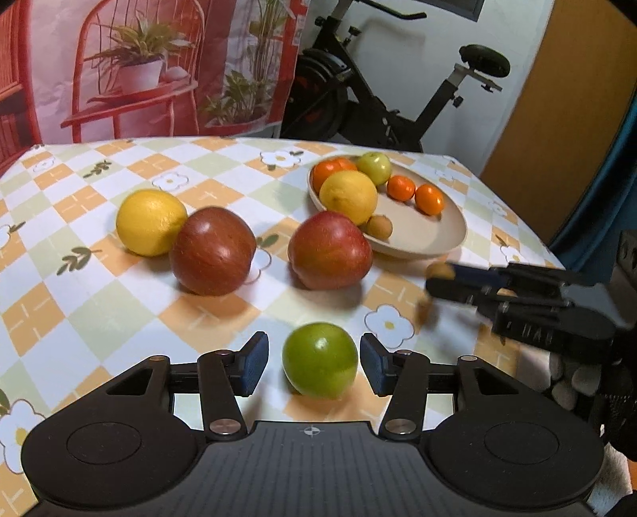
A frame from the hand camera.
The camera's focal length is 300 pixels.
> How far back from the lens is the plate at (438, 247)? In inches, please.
12.2 in.
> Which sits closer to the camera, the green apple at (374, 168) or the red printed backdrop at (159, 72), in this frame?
The green apple.
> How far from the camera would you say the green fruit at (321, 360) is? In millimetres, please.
143 mm.
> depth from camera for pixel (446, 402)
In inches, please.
7.5 in.
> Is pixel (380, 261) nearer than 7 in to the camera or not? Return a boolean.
False
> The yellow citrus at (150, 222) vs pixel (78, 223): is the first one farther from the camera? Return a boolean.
False
